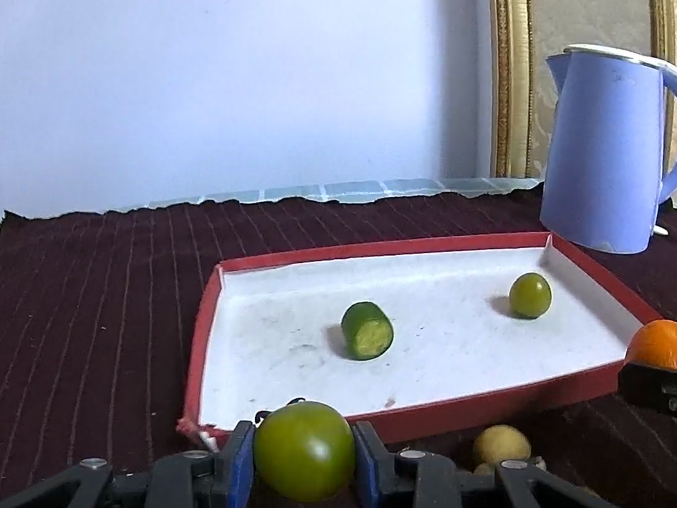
If you ran a tape measure from the lens to each object, which of the green tomato at pixel 302,447 or the cut green fruit at pixel 368,331 would give the smaller reading?
[A] the cut green fruit
[B] the green tomato

B

Scanning the photo from top to bottom, which of the cut green fruit at pixel 368,331 or the green tomato at pixel 302,447 would you reach first?
[A] the green tomato
[B] the cut green fruit

B

If the two objects were slid sideways until they lined up along the camera's line of sight, which would be blocked from view, the green tomato at pixel 302,447 or the cut green fruit at pixel 368,331?
[A] the cut green fruit
[B] the green tomato

A

Suppose the image is cut in two down the middle and only the left piece is saved. Is the part of the dark cloth at pixel 53,357 in the saved piece?
[A] no
[B] yes

B

Taking image rows numbered from the top, is the row of the green tomato at pixel 302,447 minus the row of the cut green fruit at pixel 368,331 negative or positive?
[A] negative
[B] positive

B

